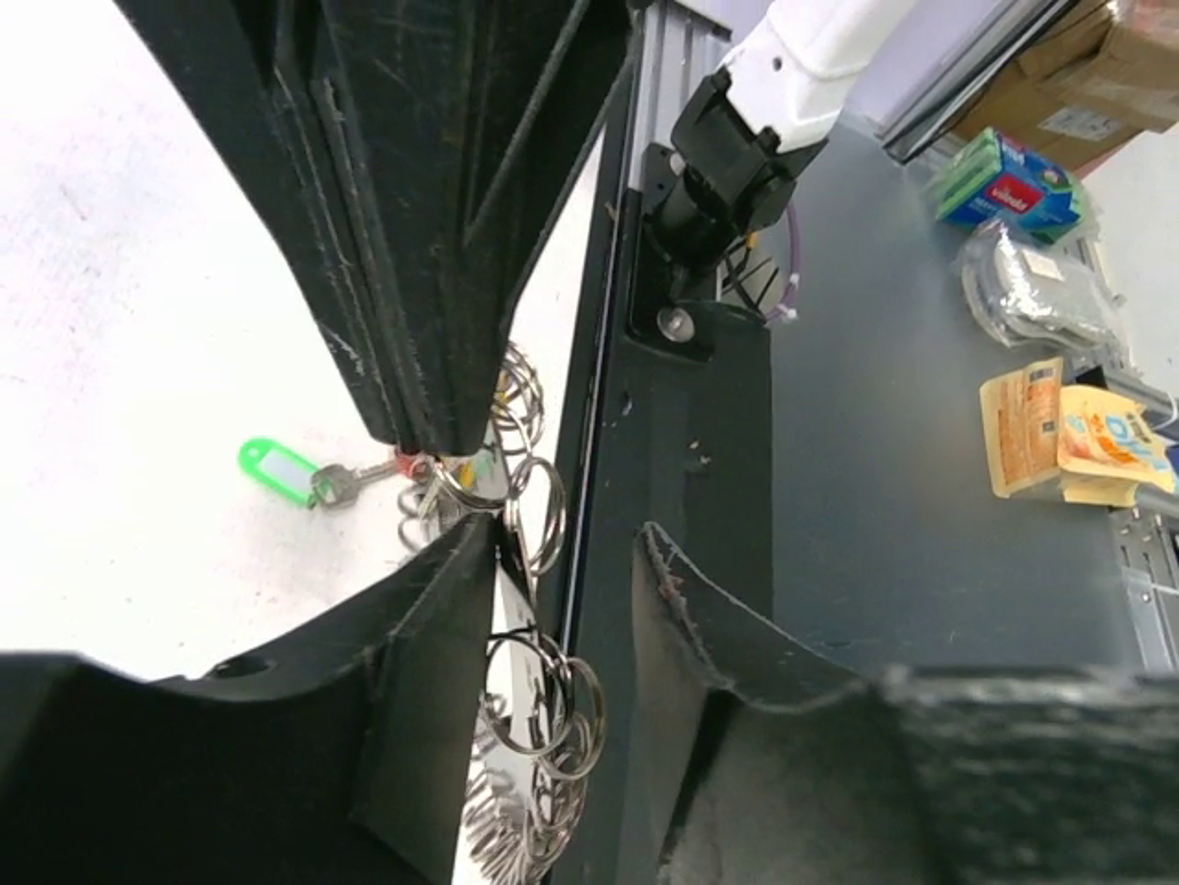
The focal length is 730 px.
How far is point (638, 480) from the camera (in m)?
0.47
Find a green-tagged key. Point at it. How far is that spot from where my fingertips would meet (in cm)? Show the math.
Where the fingertips would meet: at (561, 534), depth ≈ 14.9 cm
Green-tagged key: at (284, 471), depth ≈ 38.4 cm
Forward = object depth - fingertip depth = 38.4 - 14.9 = 23.5 cm
Right of the fingertips ≈ -15.5 cm
Down from the fingertips ≈ -0.6 cm
Straight-line distance = √(forward² + right² + down²) = √(23.5² + (-15.5)² + (-0.6)²) = 28.2 cm
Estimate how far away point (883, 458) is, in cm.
57.3
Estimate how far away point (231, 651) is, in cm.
34.2
